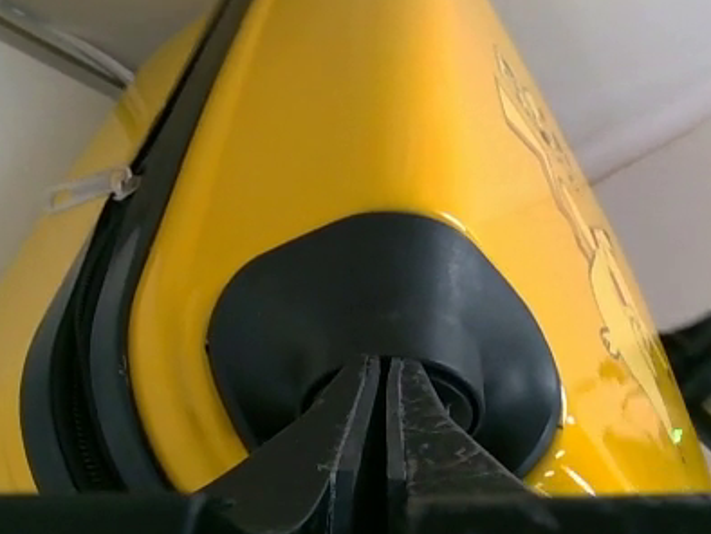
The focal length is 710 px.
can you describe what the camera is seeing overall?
a glossy yellow object, which looks like a hard-shell suitcase, fills most of the view, with a zipper running along its left side and a black molded piece at its lower corner. dark gripper fingers reach in from the bottom, in front of the black piece. the background is plain and pale, with something dark at the right edge.

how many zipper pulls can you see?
there's one zipper pull visible, on the left side.

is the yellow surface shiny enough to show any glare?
yes, there are bright glossy highlights on it, especially toward the lower right.

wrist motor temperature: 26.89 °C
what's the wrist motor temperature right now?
26.89 °c

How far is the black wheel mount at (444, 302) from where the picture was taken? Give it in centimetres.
That's 16.6 centimetres.

